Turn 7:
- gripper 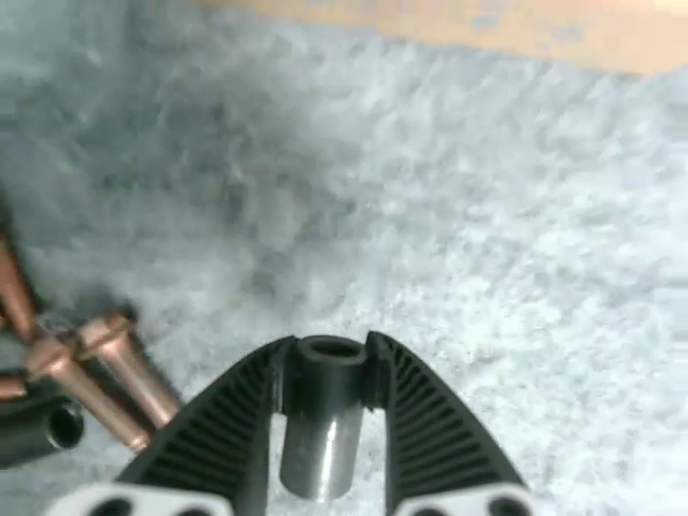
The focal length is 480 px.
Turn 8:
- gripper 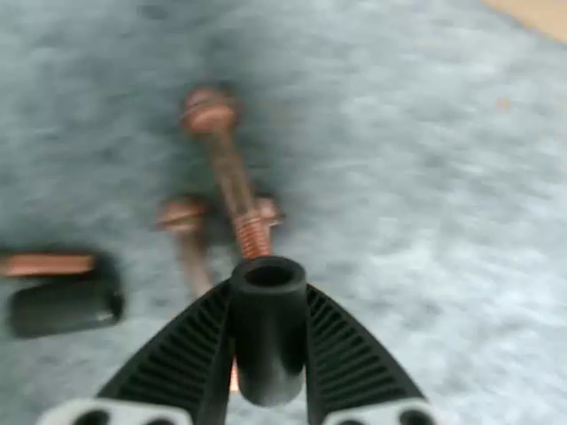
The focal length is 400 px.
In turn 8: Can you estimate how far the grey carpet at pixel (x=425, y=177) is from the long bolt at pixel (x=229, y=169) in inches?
3 in

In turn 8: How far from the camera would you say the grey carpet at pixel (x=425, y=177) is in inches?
6 in

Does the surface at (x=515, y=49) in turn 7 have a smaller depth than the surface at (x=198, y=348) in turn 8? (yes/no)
no

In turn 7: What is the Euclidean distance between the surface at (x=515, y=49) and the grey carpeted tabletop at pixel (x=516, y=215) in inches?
2 in

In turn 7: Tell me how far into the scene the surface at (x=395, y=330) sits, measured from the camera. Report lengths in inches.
6 in

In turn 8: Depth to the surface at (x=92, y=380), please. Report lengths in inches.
6 in

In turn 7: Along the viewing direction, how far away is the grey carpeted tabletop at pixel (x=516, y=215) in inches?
6 in

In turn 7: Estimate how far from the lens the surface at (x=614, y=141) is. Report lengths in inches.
6 in

